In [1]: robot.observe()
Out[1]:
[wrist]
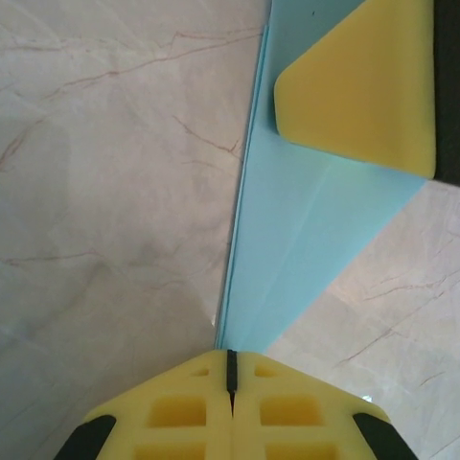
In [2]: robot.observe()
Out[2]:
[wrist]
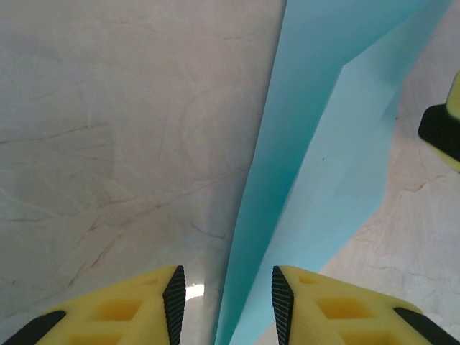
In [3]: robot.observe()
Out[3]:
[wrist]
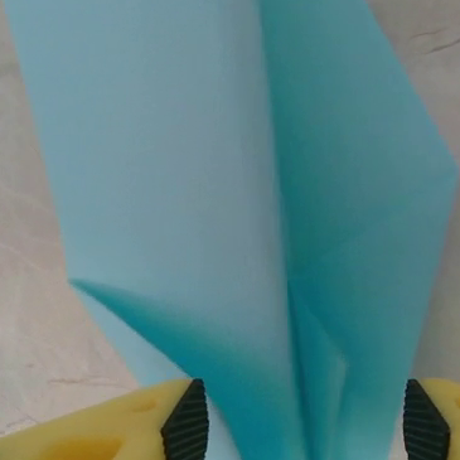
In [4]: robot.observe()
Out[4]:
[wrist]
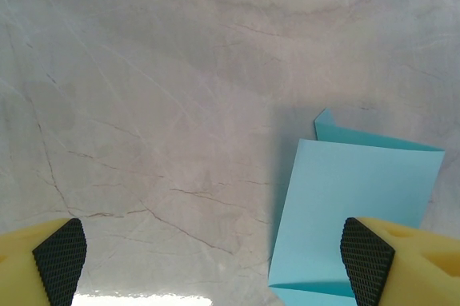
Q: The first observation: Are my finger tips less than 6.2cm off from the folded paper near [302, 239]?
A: yes
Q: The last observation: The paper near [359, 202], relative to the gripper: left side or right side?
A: right
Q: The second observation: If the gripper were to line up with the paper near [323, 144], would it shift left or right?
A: right
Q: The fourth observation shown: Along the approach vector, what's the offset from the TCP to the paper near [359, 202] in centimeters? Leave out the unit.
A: 8.6
